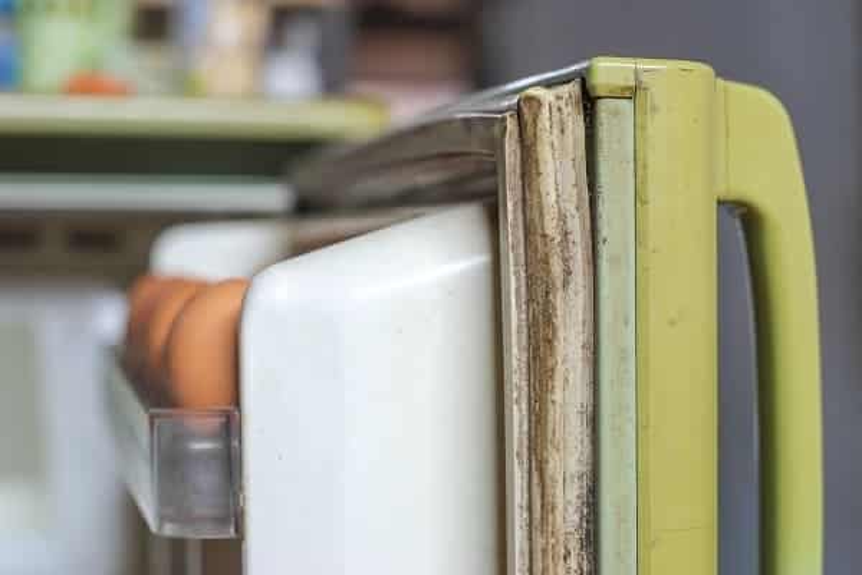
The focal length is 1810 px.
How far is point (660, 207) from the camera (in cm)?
61.6
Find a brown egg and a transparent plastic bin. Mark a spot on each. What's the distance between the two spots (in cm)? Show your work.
Brown egg: at (207, 348), depth ≈ 65.8 cm
Transparent plastic bin: at (177, 462), depth ≈ 64.5 cm
Offset across the image ≈ 4.1 cm
Depth offset = 65.8 − 64.5 = 1.3 cm
Total distance = √(offset across the image² + depth offset²) = √(4.1² + 1.3²) = 4.3 cm
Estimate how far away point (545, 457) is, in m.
0.615
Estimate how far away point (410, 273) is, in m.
0.636
